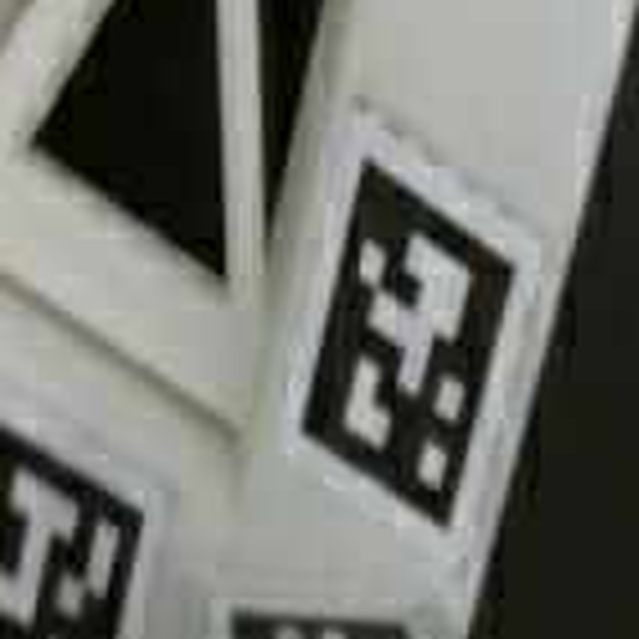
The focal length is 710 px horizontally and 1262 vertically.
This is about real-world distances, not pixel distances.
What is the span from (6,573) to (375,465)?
0.148 ft

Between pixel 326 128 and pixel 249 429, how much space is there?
2.3 cm

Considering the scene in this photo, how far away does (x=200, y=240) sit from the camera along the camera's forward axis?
166 mm

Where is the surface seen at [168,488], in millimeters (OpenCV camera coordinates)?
(-18, 12, 85)

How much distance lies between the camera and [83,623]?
8.4 centimetres

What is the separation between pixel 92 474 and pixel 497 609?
13.5 cm

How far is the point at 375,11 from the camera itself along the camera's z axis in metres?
0.083

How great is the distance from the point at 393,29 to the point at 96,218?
0.125 ft

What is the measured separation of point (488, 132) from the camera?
0.282ft

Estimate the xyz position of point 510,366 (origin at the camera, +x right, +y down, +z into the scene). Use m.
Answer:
(0.023, 0.003, 0.089)

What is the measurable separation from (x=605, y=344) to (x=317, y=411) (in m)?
0.124

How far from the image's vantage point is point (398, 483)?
0.088 metres

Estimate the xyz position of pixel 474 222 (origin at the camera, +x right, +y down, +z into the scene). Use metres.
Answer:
(0.018, -0.006, 0.087)

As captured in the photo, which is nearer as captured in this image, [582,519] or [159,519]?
[159,519]

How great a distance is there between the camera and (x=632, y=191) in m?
0.186

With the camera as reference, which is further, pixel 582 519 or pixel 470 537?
pixel 582 519

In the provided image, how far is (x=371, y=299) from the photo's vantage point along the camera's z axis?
3.39 inches

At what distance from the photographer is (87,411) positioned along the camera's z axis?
82 mm

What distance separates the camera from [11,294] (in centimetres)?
8.4
